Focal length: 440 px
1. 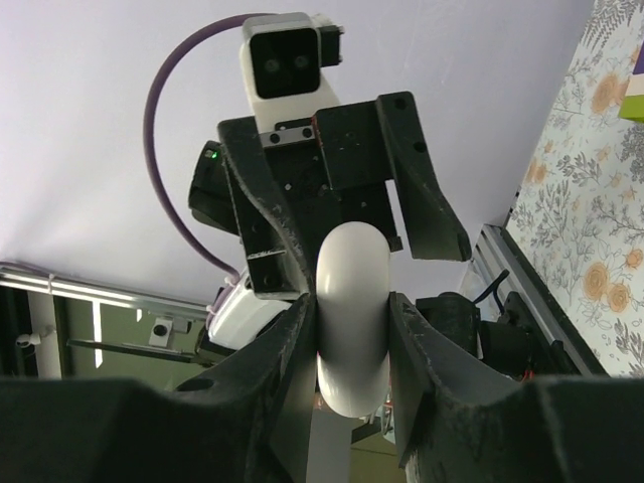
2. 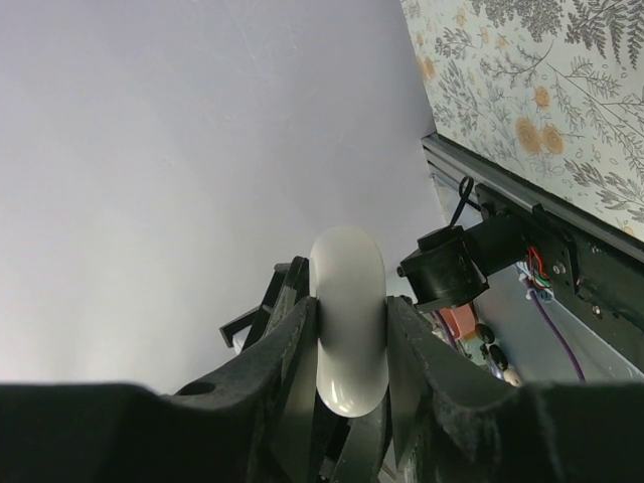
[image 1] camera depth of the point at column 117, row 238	87 centimeters
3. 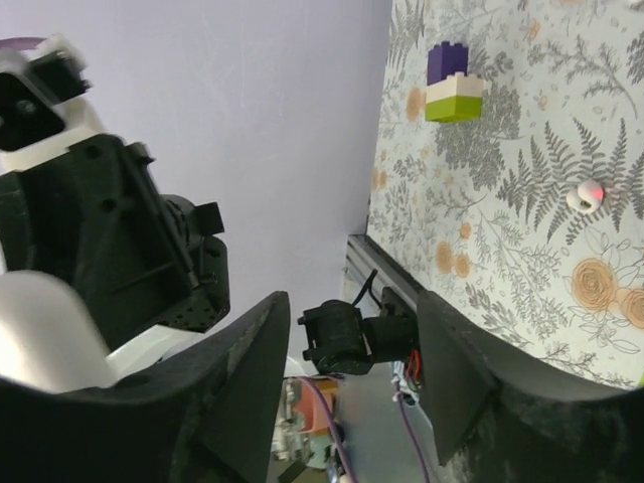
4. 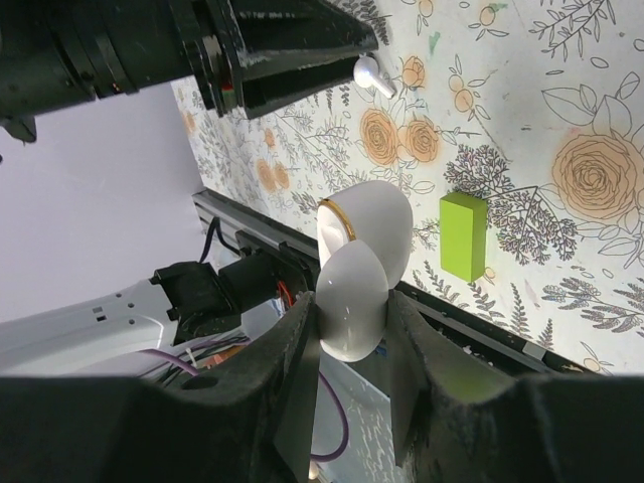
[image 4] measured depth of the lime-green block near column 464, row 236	25 centimeters
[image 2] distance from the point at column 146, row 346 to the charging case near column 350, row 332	83 centimeters
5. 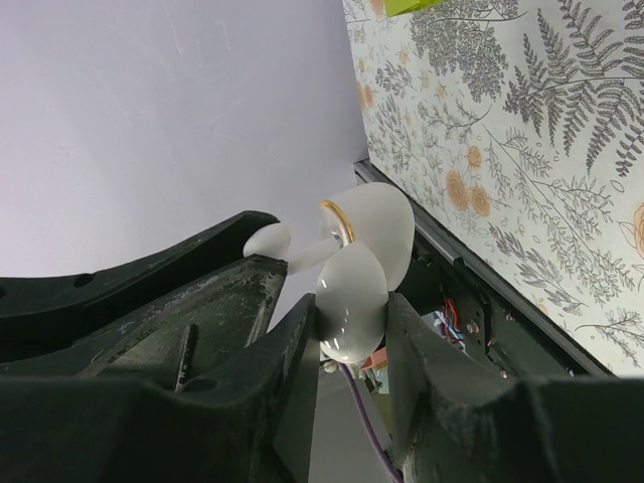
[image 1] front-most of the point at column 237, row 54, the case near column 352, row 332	the case near column 352, row 332
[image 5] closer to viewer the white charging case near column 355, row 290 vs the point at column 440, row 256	the white charging case near column 355, row 290
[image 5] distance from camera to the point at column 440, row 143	41 centimeters
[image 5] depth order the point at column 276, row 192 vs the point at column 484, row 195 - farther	the point at column 276, row 192
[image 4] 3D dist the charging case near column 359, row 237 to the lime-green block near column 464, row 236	13 centimeters
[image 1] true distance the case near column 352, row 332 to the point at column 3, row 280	100 centimeters
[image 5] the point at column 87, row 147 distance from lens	64 centimeters
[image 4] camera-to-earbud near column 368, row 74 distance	27 centimeters
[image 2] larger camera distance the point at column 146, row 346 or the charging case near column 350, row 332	the point at column 146, row 346
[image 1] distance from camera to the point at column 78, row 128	78 centimeters
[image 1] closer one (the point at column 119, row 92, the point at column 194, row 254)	the point at column 119, row 92
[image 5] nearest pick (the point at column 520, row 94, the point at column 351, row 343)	the point at column 351, row 343
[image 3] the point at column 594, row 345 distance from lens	31 centimeters
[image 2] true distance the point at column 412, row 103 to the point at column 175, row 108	38 centimeters
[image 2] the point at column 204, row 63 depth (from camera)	66 centimeters
